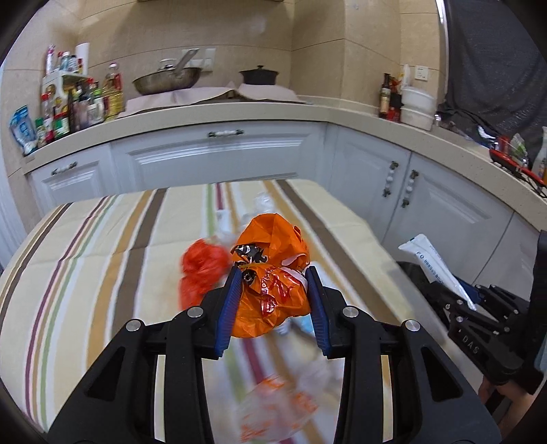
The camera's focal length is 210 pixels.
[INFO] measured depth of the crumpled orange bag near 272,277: 110mm
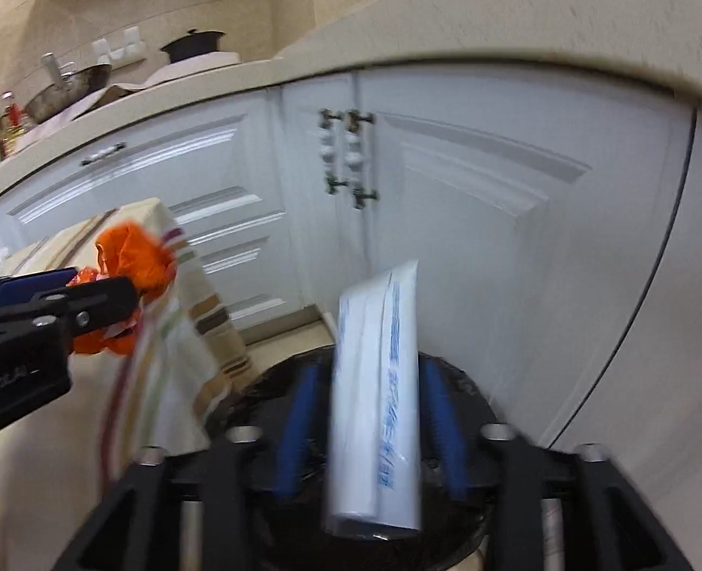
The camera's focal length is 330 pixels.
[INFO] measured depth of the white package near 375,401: 100mm
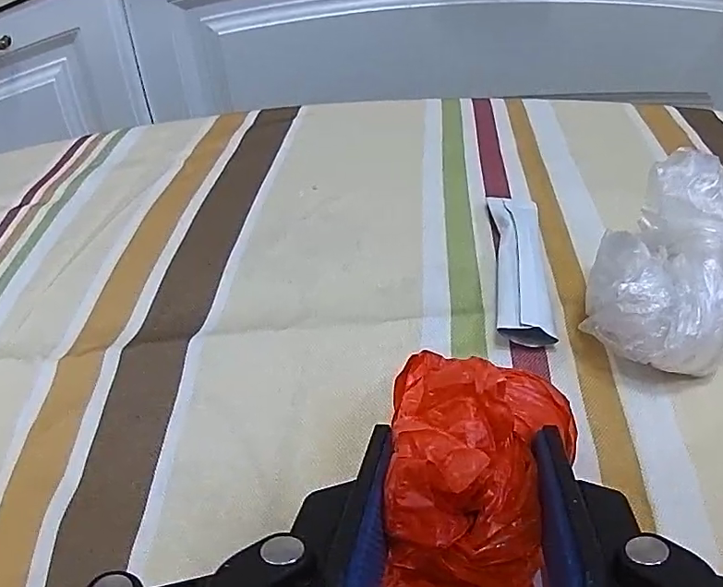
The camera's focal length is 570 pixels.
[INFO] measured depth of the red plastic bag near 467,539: 96mm
